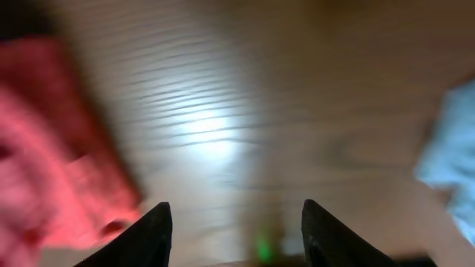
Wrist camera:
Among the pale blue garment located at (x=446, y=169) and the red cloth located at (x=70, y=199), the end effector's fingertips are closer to the red cloth.
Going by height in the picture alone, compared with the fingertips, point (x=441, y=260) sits lower.
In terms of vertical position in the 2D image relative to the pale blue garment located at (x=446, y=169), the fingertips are further down.
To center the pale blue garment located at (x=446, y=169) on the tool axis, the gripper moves 17.2 cm to the right and 3.8 cm down.
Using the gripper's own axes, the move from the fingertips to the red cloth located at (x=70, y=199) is 12.3 cm to the left, 4.7 cm down and 6.7 cm forward.
